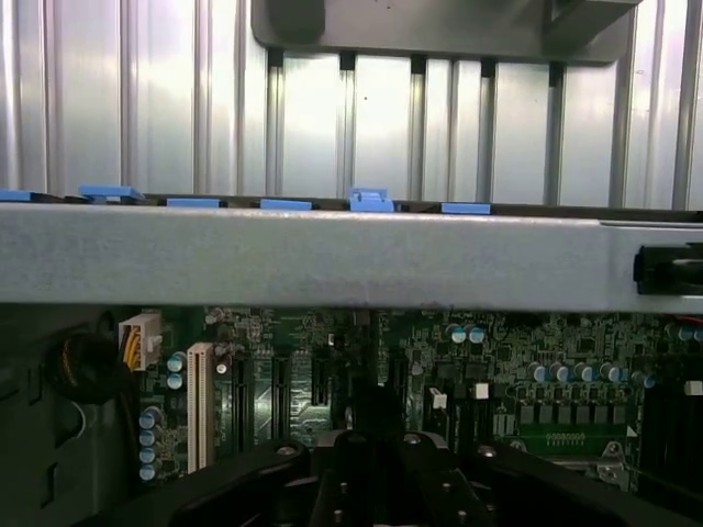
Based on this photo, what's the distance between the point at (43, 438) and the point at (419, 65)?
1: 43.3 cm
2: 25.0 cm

2

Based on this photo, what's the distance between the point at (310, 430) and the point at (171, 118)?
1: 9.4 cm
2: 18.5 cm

2

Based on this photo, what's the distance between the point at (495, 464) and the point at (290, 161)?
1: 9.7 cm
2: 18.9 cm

2

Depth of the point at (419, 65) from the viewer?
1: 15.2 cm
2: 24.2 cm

2

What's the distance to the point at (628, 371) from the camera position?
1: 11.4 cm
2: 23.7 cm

2

